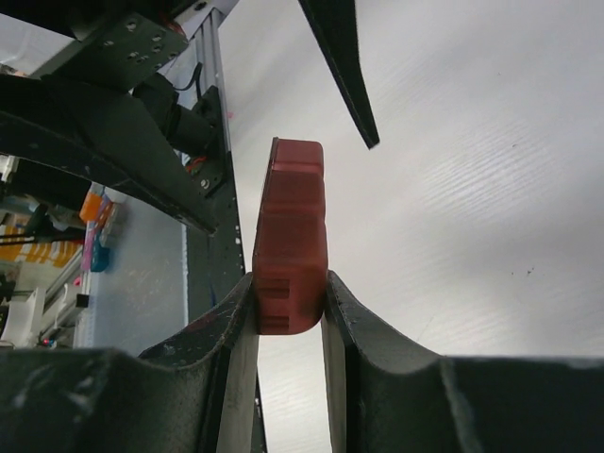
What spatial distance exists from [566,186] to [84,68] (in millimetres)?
263

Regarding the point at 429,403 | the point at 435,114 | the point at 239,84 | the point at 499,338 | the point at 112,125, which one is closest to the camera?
the point at 429,403

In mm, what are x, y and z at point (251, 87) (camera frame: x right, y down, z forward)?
(-72, -204, 529)

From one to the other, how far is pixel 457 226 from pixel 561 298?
0.080 meters

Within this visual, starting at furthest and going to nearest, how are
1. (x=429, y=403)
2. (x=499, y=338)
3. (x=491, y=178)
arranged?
(x=491, y=178)
(x=499, y=338)
(x=429, y=403)

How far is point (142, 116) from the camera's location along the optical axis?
172 millimetres

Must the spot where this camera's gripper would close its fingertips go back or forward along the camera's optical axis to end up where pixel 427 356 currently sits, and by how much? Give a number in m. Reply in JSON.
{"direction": "back", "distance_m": 0.079}

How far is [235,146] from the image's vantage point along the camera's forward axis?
0.519 m

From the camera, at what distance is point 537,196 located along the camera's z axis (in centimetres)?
23.6

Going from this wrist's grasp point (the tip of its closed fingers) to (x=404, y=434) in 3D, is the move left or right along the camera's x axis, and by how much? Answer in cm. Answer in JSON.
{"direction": "right", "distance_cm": 1.7}

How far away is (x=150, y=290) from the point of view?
59.3 cm

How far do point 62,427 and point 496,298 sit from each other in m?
0.257

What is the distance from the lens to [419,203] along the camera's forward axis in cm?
29.6

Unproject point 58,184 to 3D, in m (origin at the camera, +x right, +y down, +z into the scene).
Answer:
(-1.716, -0.317, 2.574)

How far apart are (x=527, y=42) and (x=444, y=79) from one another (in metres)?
0.062

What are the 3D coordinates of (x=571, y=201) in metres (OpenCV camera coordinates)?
(0.164, -0.017, 0.222)

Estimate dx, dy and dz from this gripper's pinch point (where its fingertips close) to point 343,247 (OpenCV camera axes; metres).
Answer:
(0.041, -0.004, 0.191)

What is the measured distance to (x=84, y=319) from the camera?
78.5cm

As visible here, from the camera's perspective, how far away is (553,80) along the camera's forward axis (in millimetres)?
246

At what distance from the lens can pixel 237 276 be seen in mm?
443

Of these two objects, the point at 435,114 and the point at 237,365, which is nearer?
the point at 237,365

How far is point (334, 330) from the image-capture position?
94 mm

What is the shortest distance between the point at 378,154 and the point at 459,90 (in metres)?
0.083

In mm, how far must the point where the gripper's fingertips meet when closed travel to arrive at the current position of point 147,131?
95

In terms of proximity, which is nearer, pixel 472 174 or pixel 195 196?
pixel 195 196

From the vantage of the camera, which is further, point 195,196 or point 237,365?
point 195,196

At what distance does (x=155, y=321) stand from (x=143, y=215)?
22.2 cm
